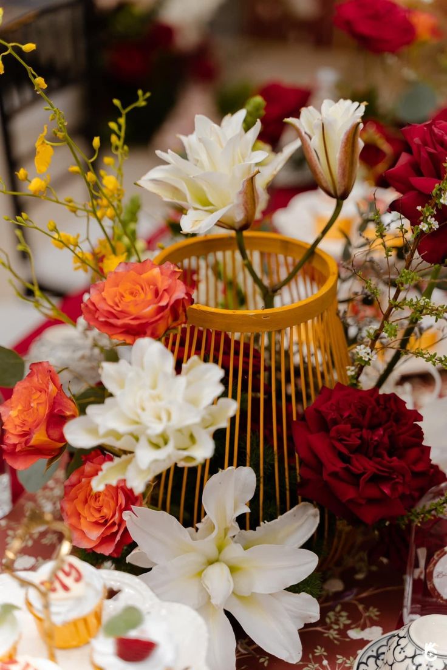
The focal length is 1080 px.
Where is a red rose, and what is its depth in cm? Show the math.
Location: (362, 455)
Opposite edges: (305, 412), (421, 495)
Span in the image = sqrt((421 - 305)^2 + (495 - 412)^2) = 143 px
Actual span ≈ 11.7 cm
Depth = focal length * actual span / span in the image = 1080 * 11.7 / 143 = 88.4 cm
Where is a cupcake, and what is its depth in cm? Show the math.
Location: (70, 602)
Opposite edges: (70, 556), (70, 649)
Span in the image = 649 - 556 = 93 px
Actual span ≈ 6.3 cm
Depth = focal length * actual span / span in the image = 1080 * 6.3 / 93 = 73.2 cm
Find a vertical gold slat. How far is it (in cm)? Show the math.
Location: (249, 413)
Opposite edges: (246, 528), (251, 333)
Span in the image = sqrt((251 - 246)^2 + (528 - 333)^2) = 195 px
Actual span ≈ 16.3 cm
Depth = focal length * actual span / span in the image = 1080 * 16.3 / 195 = 90.3 cm
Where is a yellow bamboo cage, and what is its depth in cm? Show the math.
Location: (256, 360)
Opposite edges: (248, 525), (268, 234)
Span in the image = sqrt((268 - 248)^2 + (525 - 234)^2) = 292 px
Actual span ≈ 25.5 cm
Depth = focal length * actual span / span in the image = 1080 * 25.5 / 292 = 94.3 cm
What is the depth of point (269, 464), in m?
0.934
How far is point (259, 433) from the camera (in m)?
0.933
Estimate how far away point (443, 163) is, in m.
0.870
